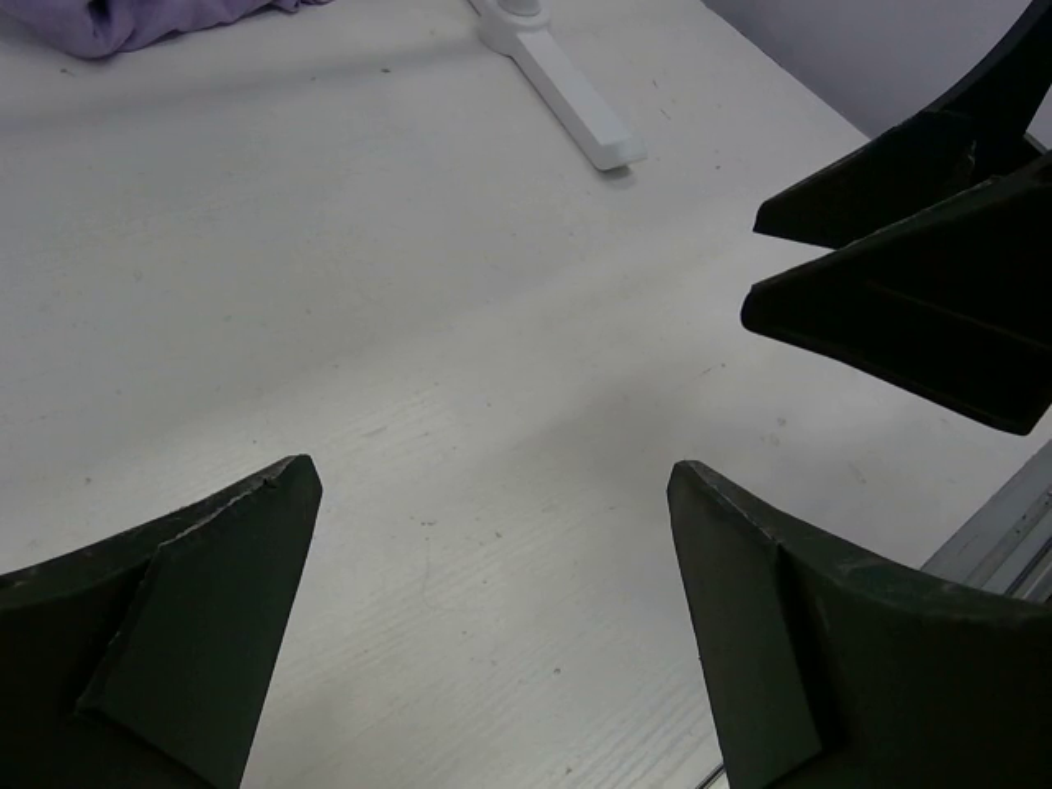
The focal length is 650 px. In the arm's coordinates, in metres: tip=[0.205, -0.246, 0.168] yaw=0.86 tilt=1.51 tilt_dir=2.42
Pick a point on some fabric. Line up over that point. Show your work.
Fabric: at (86, 28)
Spot straight below the gripper: (410, 647)
Gap right in the picture ≈ -0.242 m
Gap up in the picture ≈ 0.344 m
Picture right, in the arm's axes = (cos(yaw), sin(yaw)) = (cos(0.86), sin(0.86)) = (0.652, 0.758)
Picture up, in the arm's axes = (-sin(yaw), cos(yaw)) = (-0.758, 0.652)
Move = gap right * picture right + gap up * picture up = -0.242 * (0.652, 0.758) + 0.344 * (-0.758, 0.652) = (-0.419, 0.041) m
New position = tip + move = (0.205, -0.246) + (-0.419, 0.041) = (-0.214, -0.205) m
Length of the move = sqrt((-0.419)^2 + 0.041^2) = 0.421 m
Lined up before the move (within 0.02 m)? 0.421 >= 0.02, so no
